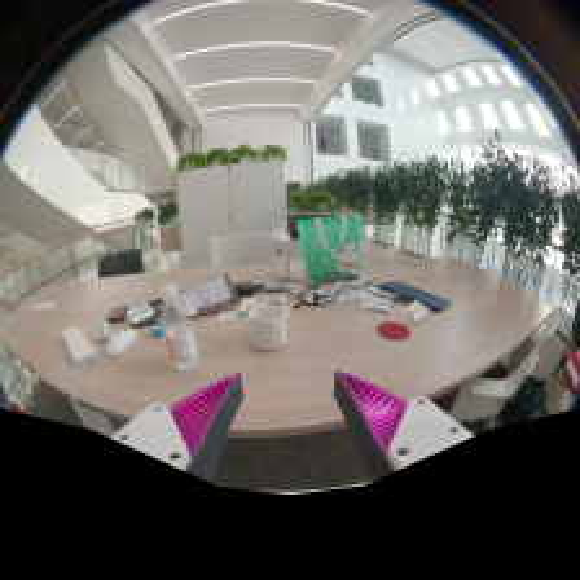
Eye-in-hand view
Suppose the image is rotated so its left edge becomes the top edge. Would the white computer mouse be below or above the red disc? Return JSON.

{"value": "above"}

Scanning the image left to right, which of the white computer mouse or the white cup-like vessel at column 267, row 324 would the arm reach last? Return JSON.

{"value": "the white cup-like vessel"}

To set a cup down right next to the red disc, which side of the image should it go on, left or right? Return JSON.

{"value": "right"}

